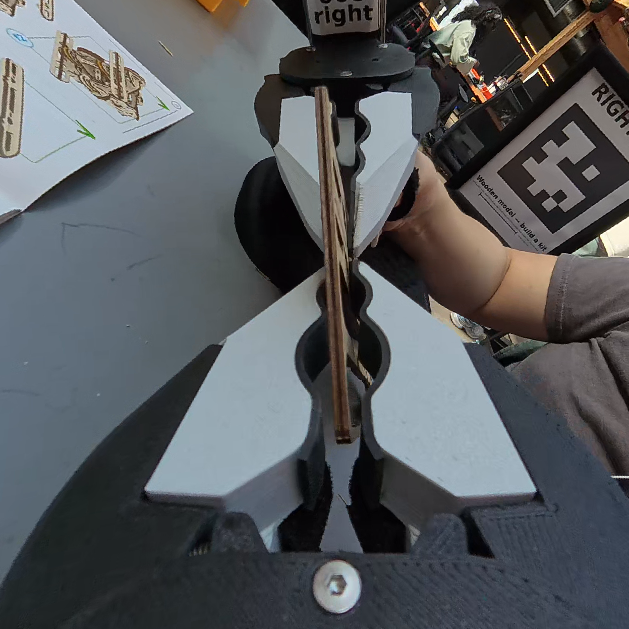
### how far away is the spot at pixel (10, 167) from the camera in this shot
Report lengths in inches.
~6.5 in

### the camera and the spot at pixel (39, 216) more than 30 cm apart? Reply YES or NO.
NO

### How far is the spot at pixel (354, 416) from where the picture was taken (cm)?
~22.6 cm

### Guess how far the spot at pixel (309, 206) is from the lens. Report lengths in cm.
~15.4 cm

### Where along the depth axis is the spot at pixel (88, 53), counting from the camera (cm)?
~23.1 cm

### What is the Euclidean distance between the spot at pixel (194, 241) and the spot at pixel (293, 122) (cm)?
~7.9 cm

